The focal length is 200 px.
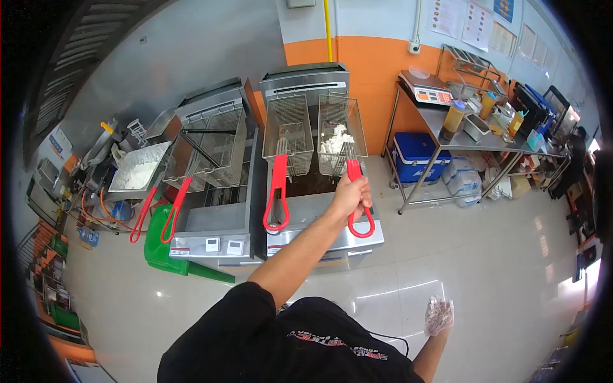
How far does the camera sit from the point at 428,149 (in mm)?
1431

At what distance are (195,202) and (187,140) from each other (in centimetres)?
37.5

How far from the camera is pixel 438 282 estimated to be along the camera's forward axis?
120.3 cm

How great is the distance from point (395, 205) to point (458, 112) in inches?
40.48

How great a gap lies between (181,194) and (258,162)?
42.1 centimetres

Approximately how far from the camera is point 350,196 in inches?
14.40

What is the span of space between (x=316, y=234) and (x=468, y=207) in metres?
1.81

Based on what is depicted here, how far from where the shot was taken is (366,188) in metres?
0.39

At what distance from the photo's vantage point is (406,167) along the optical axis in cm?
151.0

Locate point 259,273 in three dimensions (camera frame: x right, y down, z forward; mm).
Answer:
(-96, 151, 339)

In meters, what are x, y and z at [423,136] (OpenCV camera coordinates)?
(0.991, -0.497, 1.447)

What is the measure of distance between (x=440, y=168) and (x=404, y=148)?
0.52 metres

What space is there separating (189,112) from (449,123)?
1.30 metres

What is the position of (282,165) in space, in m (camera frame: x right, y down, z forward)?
(-0.063, -0.063, 0.441)

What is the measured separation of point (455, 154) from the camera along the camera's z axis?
147.6 centimetres

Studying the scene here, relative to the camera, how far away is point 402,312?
3.782 ft

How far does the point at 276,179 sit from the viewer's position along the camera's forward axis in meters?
0.42

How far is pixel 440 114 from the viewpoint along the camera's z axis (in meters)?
1.43
